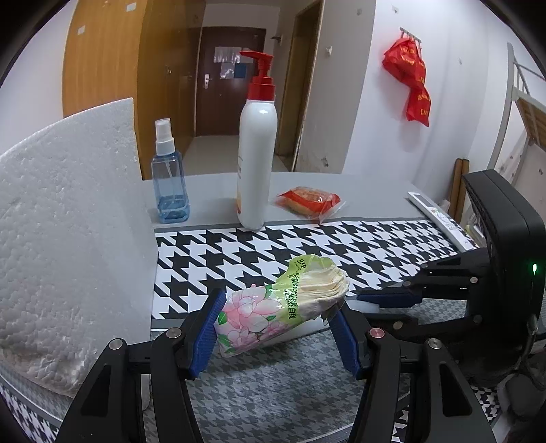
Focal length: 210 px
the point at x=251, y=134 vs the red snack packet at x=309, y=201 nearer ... the point at x=251, y=134
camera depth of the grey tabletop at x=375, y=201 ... 0.355 meters
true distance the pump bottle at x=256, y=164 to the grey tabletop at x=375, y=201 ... 0.260 meters
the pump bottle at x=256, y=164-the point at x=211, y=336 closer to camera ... the point at x=211, y=336
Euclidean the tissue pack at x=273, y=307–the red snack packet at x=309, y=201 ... 0.208 meters
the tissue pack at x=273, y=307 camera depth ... 0.092 meters
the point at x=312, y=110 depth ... 1.555 meters
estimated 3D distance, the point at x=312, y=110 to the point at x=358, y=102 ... 0.661 meters
